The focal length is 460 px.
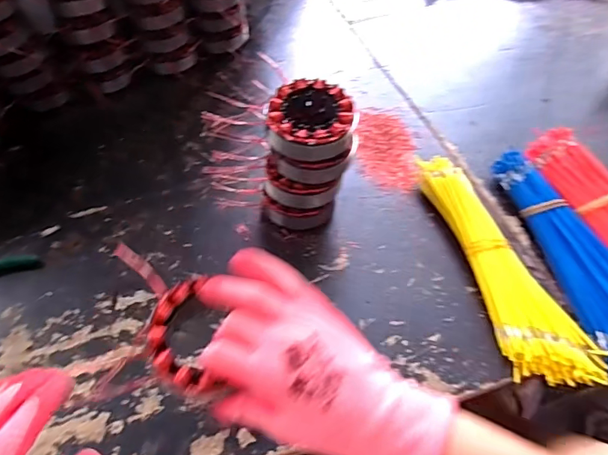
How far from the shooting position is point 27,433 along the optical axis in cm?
24.1

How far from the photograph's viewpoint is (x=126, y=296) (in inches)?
19.26

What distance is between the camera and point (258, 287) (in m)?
0.32

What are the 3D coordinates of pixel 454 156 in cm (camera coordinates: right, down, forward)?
(18.8, -9.2, 61.9)

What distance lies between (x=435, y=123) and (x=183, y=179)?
1.141 ft

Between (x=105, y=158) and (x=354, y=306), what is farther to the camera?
(x=105, y=158)

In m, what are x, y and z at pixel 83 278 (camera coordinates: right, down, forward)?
(-0.249, 0.058, 0.496)

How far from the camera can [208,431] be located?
41.4 cm

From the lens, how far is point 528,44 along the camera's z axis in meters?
0.79

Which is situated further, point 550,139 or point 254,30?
point 254,30

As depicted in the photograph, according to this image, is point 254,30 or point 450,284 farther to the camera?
point 254,30

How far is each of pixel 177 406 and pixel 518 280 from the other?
35.4cm

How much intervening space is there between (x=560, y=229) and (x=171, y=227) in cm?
43.1

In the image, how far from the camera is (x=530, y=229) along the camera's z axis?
0.55 meters

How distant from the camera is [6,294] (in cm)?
48.0

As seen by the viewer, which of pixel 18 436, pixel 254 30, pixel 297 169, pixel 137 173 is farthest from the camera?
pixel 254 30

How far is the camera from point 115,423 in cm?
41.1

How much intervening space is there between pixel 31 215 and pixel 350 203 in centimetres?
39.9

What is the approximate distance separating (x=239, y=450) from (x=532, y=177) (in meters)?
0.43

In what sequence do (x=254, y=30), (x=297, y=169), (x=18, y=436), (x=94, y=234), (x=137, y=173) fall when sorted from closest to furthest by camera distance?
(x=18, y=436), (x=297, y=169), (x=94, y=234), (x=137, y=173), (x=254, y=30)

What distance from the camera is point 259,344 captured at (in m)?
0.30

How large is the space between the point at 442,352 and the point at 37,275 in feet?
1.45

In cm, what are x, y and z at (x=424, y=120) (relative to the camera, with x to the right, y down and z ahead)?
(16.1, -14.8, 65.3)
